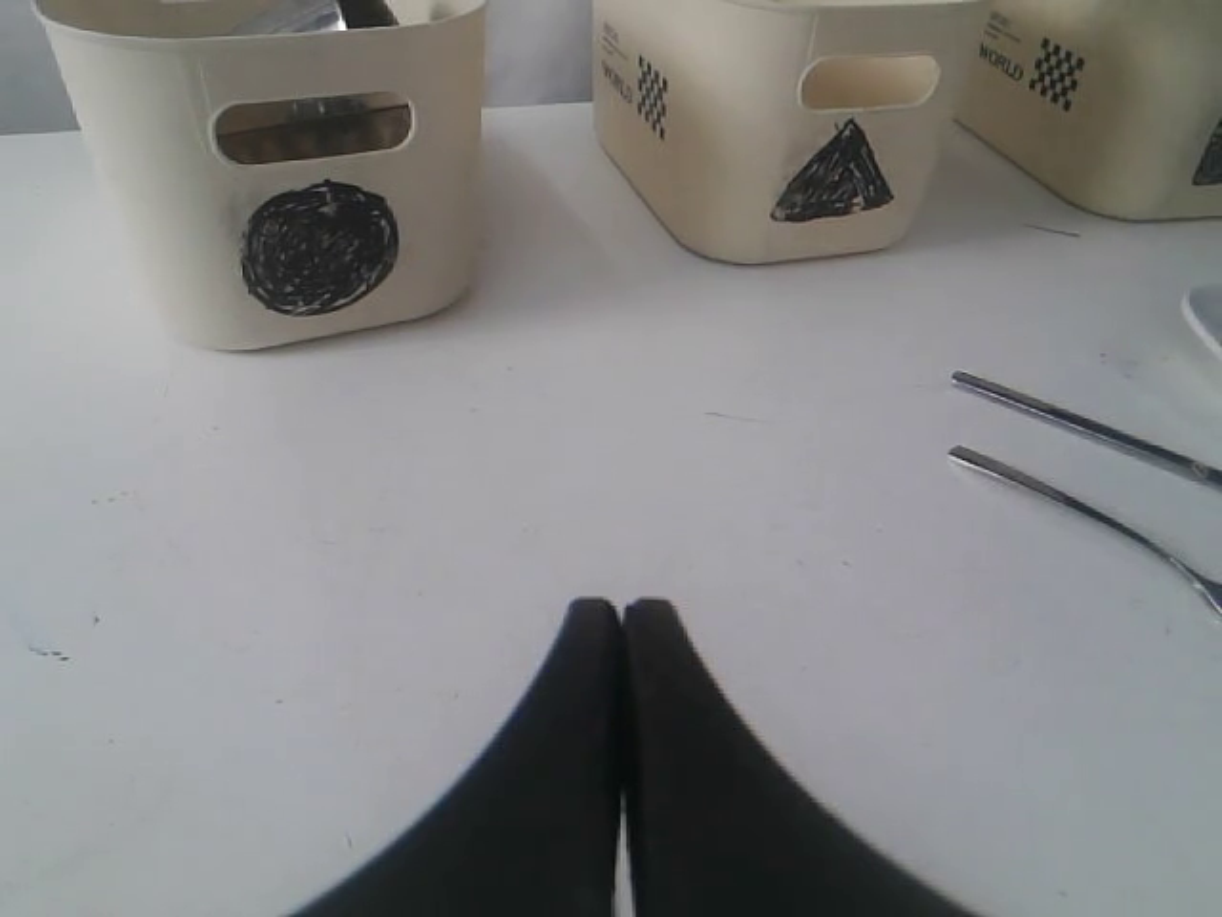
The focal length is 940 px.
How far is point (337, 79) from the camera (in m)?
0.359
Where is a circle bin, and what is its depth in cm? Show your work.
Location: (287, 172)
Opposite edges: (100, 174), (476, 174)
Apparent size = 476 - 100 = 376 px
Actual size ~ 15.0 cm
Distance from the camera = focal length * actual size / apparent size = 940 * 15.0 / 376 = 37.5 cm
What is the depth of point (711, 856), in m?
0.066
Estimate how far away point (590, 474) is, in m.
0.377
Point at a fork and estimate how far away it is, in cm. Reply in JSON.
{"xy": [1207, 587], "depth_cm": 35.2}
